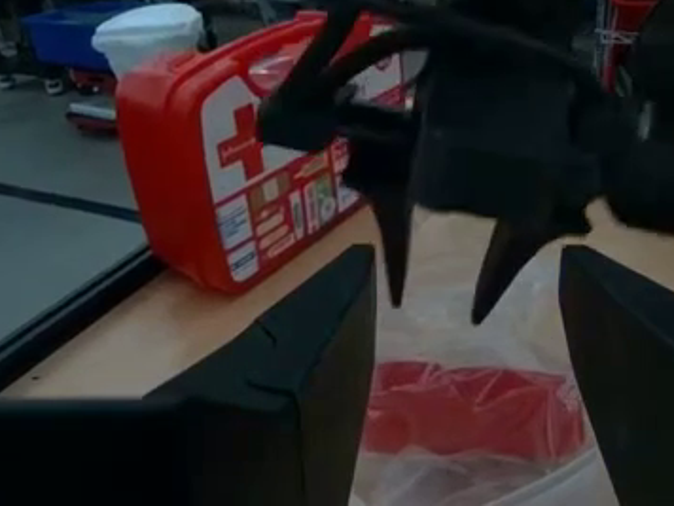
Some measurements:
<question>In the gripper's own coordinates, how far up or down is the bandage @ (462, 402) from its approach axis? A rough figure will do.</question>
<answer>down 0.16 m</answer>
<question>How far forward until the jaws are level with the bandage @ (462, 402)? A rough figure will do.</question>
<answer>0.15 m</answer>
